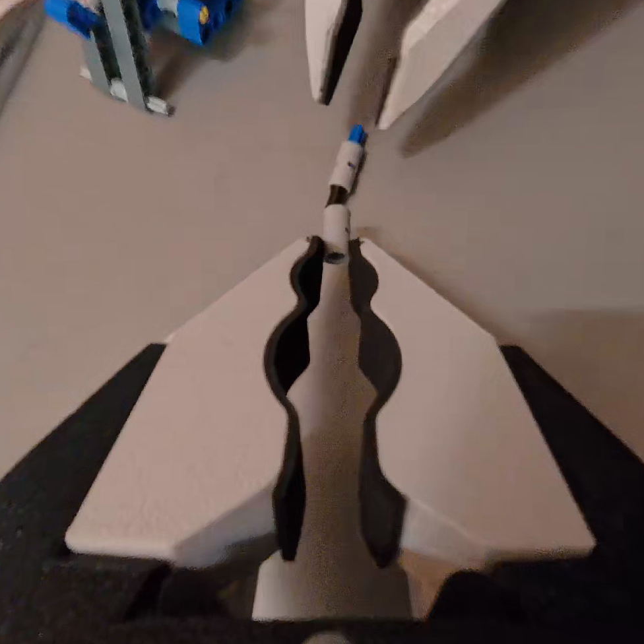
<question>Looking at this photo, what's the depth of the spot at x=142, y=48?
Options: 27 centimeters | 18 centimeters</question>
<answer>18 centimeters</answer>
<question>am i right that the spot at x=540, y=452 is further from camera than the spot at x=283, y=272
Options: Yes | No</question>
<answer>No</answer>
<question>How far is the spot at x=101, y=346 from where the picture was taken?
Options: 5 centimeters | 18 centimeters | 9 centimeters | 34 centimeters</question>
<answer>18 centimeters</answer>
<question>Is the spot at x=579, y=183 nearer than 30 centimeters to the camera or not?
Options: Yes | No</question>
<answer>Yes</answer>
